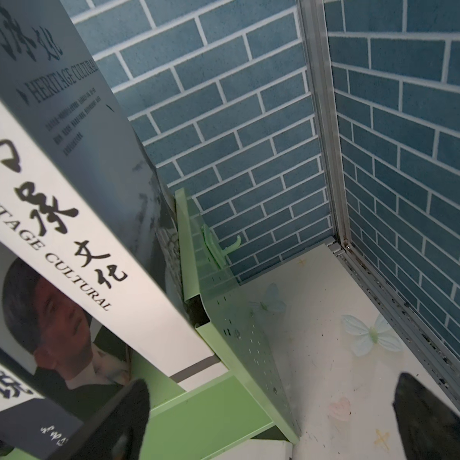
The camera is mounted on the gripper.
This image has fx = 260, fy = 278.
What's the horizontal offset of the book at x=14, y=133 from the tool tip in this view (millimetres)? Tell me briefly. Best guess: 95 mm to the left.
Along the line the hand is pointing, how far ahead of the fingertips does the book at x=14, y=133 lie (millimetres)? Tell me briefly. 45 mm from the fingertips.
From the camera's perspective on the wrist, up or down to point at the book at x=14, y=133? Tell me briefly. Direction: up.
